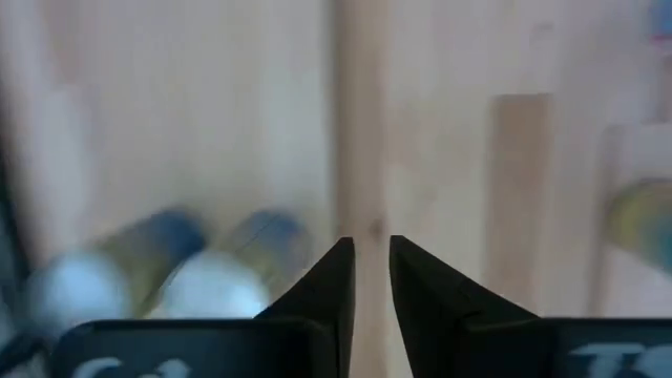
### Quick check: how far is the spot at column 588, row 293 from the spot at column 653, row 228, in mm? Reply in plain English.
The distance is about 91 millimeters.

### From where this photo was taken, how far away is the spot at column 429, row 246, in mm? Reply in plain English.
It's 313 millimeters away.

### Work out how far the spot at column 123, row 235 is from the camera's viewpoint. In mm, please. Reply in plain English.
Somewhere near 231 millimeters.

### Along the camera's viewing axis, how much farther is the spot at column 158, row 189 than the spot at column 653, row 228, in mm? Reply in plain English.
Approximately 64 millimeters.

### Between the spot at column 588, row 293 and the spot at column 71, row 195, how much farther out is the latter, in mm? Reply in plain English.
The spot at column 71, row 195 is farther by 68 millimeters.

